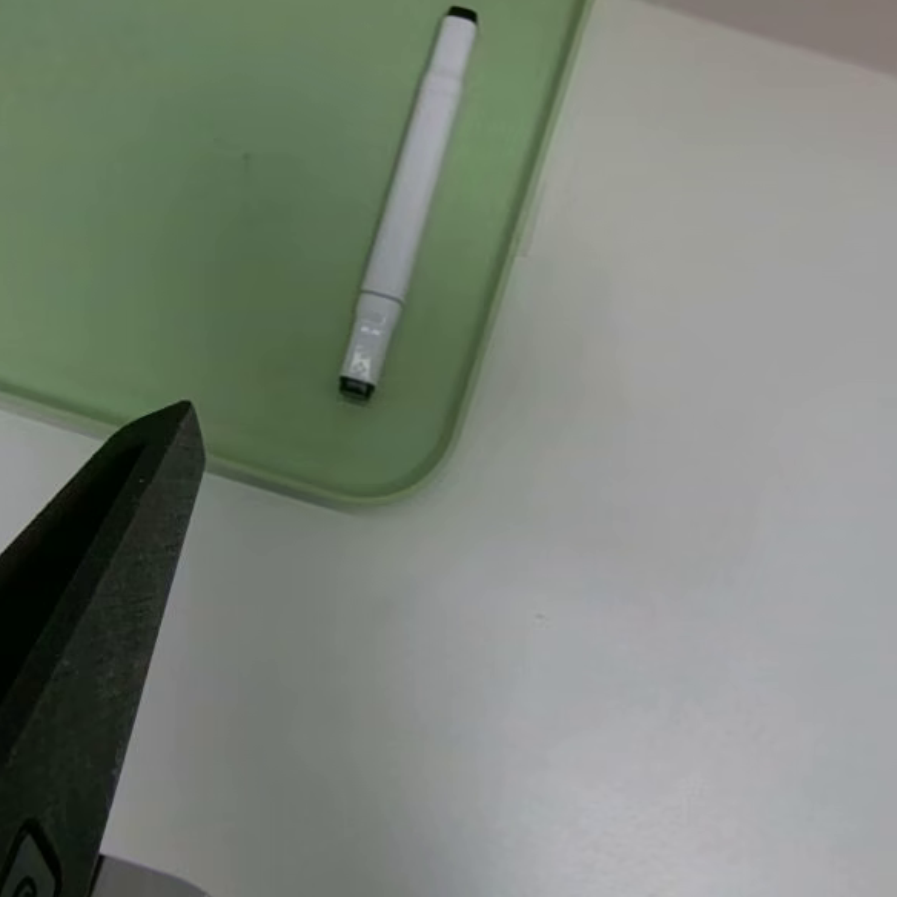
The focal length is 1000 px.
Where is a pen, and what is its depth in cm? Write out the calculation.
Location: (426, 142)
Edge pixels: (353, 400), (462, 8)
Apparent span = sqrt((462 - 353)**2 + (400 - 8)**2) = 407 px
True span ~ 15.5 cm
Distance = focal length * true span / apparent span = 1000 * 15.5 / 407 = 38.1 cm
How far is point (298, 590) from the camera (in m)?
0.363
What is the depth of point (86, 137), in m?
0.378
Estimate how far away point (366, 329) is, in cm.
35.9
